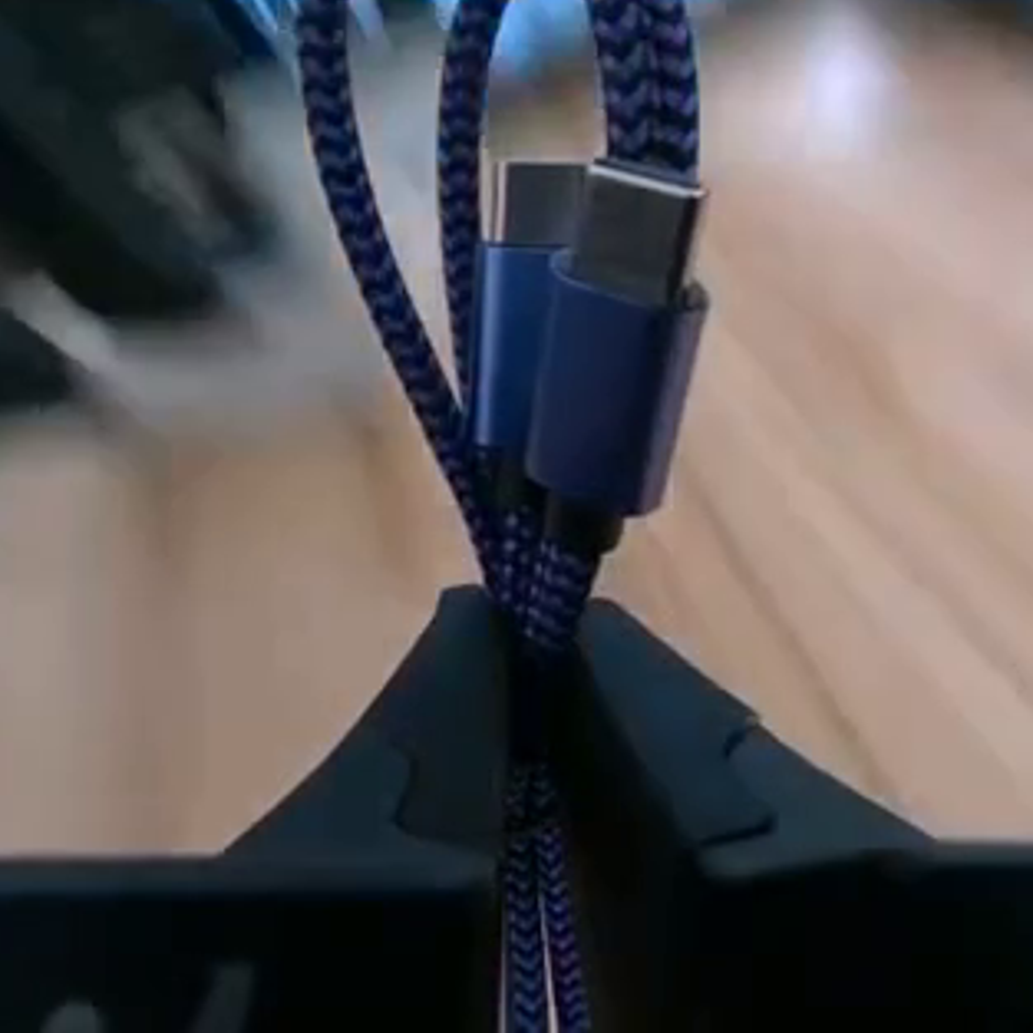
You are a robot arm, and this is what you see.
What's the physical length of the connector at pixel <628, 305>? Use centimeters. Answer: 3 centimeters
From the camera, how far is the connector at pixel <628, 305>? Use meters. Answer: 0.08 meters
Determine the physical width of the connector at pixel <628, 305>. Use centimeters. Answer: 1 centimeter
